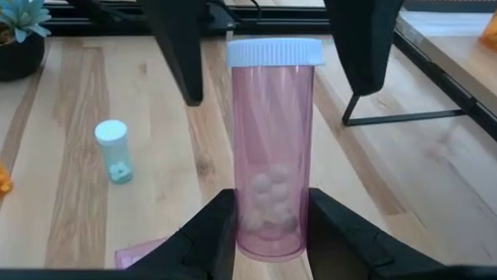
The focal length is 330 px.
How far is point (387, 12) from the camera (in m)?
0.103
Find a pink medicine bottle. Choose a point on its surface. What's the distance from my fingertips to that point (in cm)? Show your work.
Where the fingertips would meet: pixel (268, 203), depth ~ 10.9 cm
Pink medicine bottle: pixel (273, 156), depth ~ 9.2 cm
Forward = object depth - fingertip depth = 9.2 - 10.9 = -1.7 cm
Right of the fingertips ~ 0.0 cm
Down from the fingertips ~ -1.6 cm
Distance = sqrt(forward**2 + right**2 + down**2) = sqrt((-1.7)**2 + 0.0**2 + (-1.6)**2) = 2.3 cm
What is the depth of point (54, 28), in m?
0.487
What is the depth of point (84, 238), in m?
0.280
